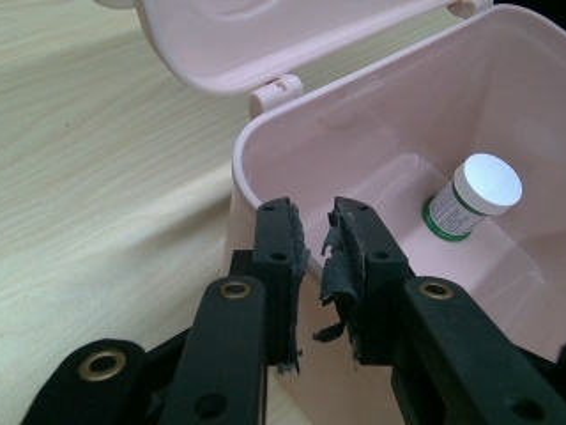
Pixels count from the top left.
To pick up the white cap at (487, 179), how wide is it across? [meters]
0.038 m, roughly.
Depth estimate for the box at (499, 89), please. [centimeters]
The depth is 24.5 cm.
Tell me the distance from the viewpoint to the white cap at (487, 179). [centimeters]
The depth is 24.0 cm.
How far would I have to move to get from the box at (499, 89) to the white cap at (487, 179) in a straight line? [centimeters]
The distance is about 6.0 cm.
